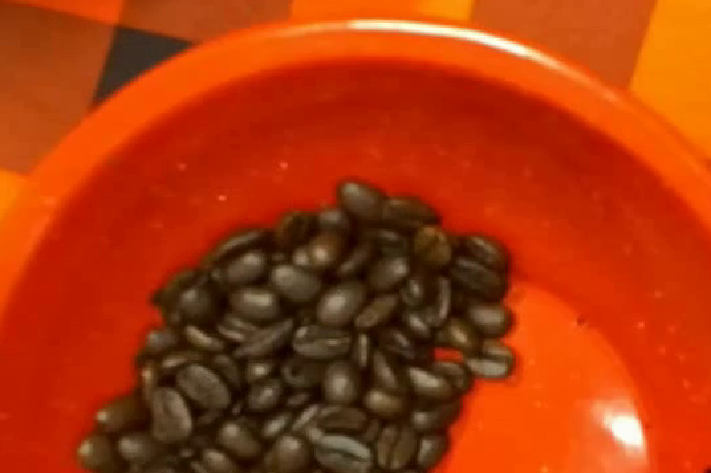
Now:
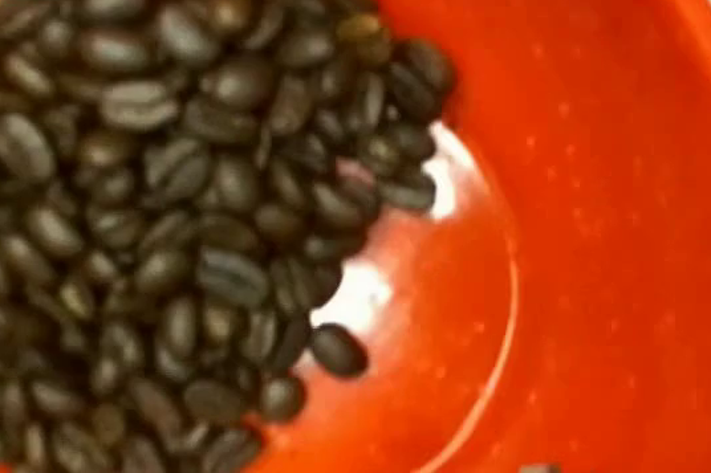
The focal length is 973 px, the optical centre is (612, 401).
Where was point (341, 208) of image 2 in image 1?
moved
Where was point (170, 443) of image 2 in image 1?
moved
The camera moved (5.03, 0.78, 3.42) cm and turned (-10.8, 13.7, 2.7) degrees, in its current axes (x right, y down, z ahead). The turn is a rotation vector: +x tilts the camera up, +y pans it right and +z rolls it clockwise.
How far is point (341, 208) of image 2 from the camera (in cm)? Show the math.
In image 1: it moved, so can't triangulate
Estimated depth ≈ 17.0 cm
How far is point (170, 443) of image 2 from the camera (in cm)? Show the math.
In image 1: it moved, so can't triangulate
Estimated depth ≈ 17.6 cm
